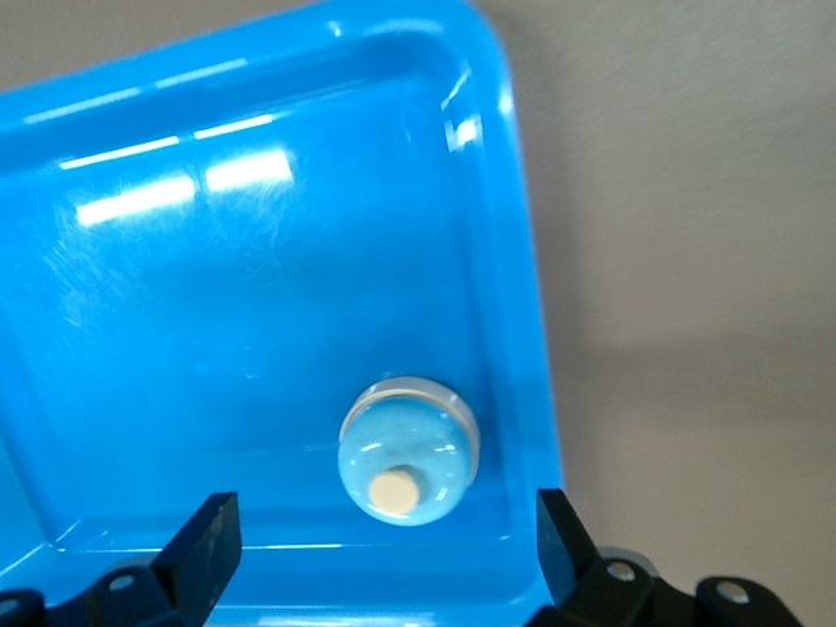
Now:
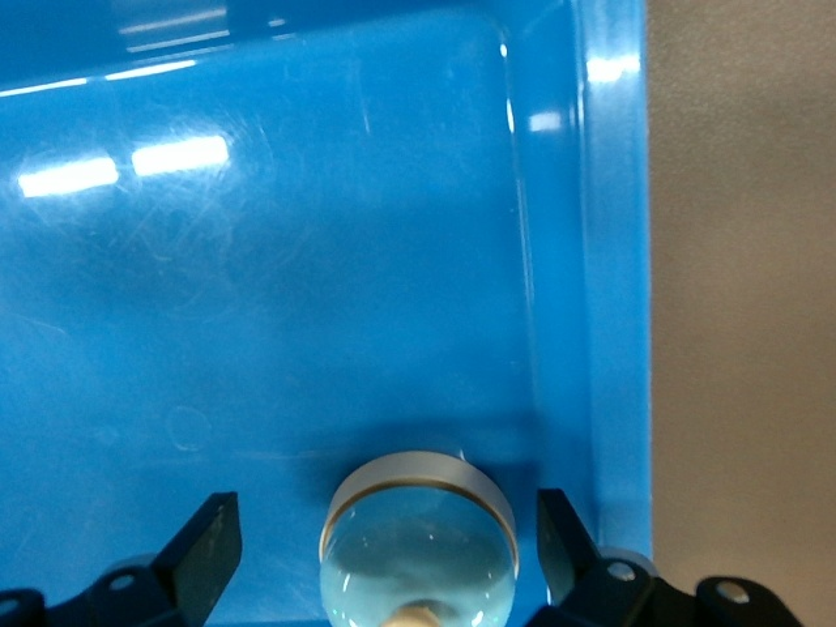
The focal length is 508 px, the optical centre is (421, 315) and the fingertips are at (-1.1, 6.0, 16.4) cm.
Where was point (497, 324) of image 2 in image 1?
[451, 285]
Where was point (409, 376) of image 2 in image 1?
[398, 322]
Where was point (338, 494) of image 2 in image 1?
[356, 402]
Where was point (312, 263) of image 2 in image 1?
[330, 246]
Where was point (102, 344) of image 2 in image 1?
[197, 304]
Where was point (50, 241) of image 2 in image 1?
[166, 237]
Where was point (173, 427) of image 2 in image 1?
[242, 362]
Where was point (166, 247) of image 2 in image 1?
[237, 239]
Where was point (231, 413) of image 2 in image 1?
[281, 350]
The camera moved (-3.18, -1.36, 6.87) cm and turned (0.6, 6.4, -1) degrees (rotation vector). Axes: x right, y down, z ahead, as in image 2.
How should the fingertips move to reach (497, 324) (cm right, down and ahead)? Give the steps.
Same point in image 1: (451, 285)
Lens distortion: small
With the camera's turn undone = (451, 285) rotated by (-0.6, -6.4, 1) degrees = (395, 290)
Parallax in x = 395 − 497 = -102 px
Pixels from centre = 395 − 421 = -26 px
Depth = (focal length × move right − pixels from centre × move ahead) / parallax = (508 × (-3.18) − (-26) × 6.87) / (-102) = (-1615.44 − (-178.62)) / (-102) = -1436.82 / (-102) = 14.1 cm
Right of the camera = (x − centre x) × depth / focal length = (497 − 421) × 14.1 / 508 = 2.1 cm
Down from the camera = (y − centre y) × depth / focal length = (324 − 315) × 14.1 / 508 = 0.2 cm
From the fingertips = (right, down, depth) − fingertips = (2.1, 0.2, 14.1) − (-1.1, 6.0, 16.4) = (3.2, -5.8, -2.3) cm
Is that point where the fingertips would close? no
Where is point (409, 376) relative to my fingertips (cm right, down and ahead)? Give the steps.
Same point in image 1: (398, 322)
Lens distortion: small
With the camera's turn undone = (398, 322) rotated by (-0.6, -6.4, 1) degrees = (340, 327)
Parallax in x = 340 − 409 = -69 px
Pixels from centre = 340 − 421 = -81 px
Depth = (focal length × move right − pixels from centre × move ahead) / parallax = (508 × (-3.18) − (-81) × 6.87) / (-69) = (-1615.44 − (-556.47)) / (-69) = -1058.97 / (-69) = 15.3 cm
Right of the camera = (x − centre x) × depth / focal length = (409 − 421) × 15.3 / 508 = -0.4 cm
Down from the camera = (y − centre y) × depth / focal length = (376 − 315) × 15.3 / 508 = 1.8 cm
From the fingertips = (right, down, depth) − fingertips = (-0.4, 1.8, 15.3) − (-1.1, 6.0, 16.4) = (0.7, -4.2, -1.1) cm
Is that point where the fingertips would close? no
